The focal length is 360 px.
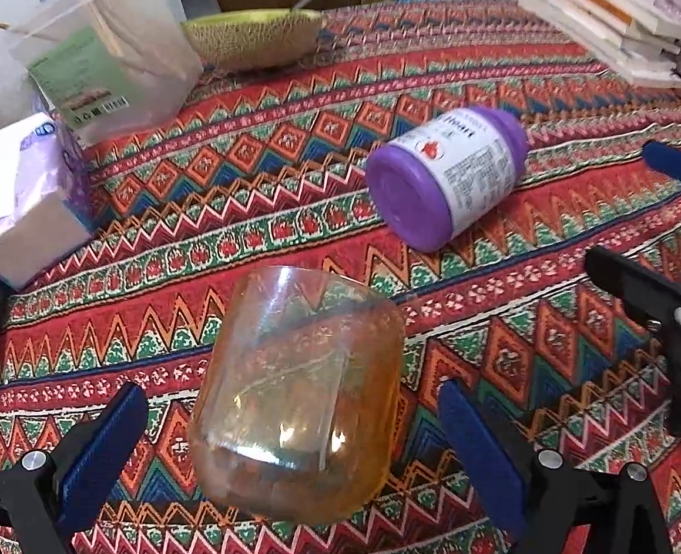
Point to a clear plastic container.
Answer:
[113,46]

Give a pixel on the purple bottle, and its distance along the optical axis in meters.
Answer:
(448, 176), 0.164 meters

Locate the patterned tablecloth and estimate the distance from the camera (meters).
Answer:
(272, 193), 0.242 meters

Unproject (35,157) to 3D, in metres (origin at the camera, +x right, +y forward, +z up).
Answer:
(-0.242, 0.203, 0.101)

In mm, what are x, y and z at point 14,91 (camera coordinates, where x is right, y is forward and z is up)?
(-341, 230, 208)

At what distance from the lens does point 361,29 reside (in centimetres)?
37.0

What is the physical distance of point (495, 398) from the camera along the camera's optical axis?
0.553 feet

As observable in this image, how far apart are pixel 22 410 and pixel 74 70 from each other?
0.295 meters

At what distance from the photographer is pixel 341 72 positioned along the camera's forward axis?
316 mm

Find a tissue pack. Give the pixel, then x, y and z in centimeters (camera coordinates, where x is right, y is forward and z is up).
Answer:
[25, 199], at (-22.7, 18.5, 5.9)

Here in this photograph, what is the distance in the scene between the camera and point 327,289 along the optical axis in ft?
0.403

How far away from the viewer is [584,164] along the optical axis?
240 mm

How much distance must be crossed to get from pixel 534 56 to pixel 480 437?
43.9 centimetres

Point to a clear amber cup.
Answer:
(295,399)

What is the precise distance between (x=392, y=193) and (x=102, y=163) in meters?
0.286

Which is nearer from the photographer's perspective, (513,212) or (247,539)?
(247,539)

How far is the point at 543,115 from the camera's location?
0.272 meters

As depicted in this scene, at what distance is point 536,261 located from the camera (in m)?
0.204

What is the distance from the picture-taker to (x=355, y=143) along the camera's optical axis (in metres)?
0.261

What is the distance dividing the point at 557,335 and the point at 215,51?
0.344m

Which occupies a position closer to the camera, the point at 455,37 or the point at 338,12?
the point at 455,37

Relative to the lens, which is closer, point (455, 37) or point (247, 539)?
point (247, 539)
